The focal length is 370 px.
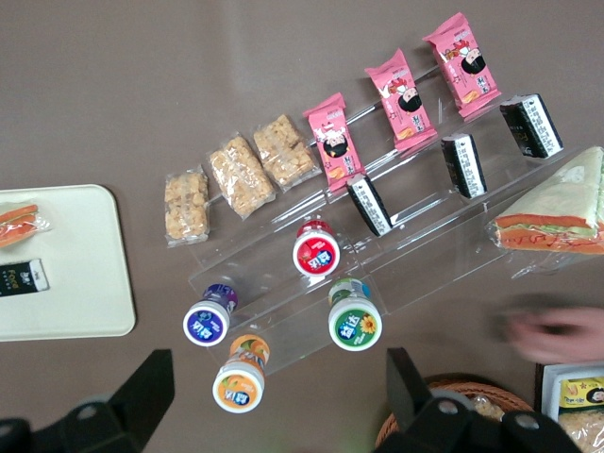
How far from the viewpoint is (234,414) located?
0.664 meters

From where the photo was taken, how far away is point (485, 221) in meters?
0.576

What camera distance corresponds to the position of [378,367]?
0.635 m

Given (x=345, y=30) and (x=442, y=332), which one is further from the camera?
(x=442, y=332)

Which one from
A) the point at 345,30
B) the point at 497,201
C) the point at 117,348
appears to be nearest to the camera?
the point at 345,30

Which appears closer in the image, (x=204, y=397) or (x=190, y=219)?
(x=190, y=219)

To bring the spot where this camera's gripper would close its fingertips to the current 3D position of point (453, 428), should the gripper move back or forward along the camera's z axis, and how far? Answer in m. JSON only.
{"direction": "back", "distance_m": 0.068}

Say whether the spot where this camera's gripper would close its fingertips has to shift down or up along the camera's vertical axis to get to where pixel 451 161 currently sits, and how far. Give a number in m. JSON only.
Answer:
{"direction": "up", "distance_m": 0.132}

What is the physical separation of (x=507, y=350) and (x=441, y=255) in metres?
0.213

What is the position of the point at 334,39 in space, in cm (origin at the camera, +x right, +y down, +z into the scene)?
(4.1, -27.5, 52.8)

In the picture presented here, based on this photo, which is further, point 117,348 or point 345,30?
point 117,348

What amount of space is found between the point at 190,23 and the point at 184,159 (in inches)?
7.88

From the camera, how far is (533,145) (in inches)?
16.68

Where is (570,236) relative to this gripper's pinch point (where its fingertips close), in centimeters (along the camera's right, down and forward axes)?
(26.4, -4.4, 19.2)

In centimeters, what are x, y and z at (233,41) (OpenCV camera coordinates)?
(-10.7, -27.5, 53.4)

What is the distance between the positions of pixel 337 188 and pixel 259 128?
0.155 meters

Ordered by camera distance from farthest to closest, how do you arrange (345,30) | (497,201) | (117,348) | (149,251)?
(117,348) → (149,251) → (497,201) → (345,30)

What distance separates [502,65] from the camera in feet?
1.728

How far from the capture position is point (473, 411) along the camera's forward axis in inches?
3.82

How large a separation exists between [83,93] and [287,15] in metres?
0.334

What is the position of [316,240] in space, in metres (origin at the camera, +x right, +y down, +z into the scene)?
(0.012, 0.015, 0.419)

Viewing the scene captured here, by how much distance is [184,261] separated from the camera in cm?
60.7

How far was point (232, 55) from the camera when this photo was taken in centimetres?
53.8

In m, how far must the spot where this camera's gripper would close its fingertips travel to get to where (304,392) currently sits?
0.551

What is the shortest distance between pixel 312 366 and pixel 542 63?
0.598 metres

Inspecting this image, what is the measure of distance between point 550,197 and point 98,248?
0.647 meters

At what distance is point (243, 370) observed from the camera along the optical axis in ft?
1.279
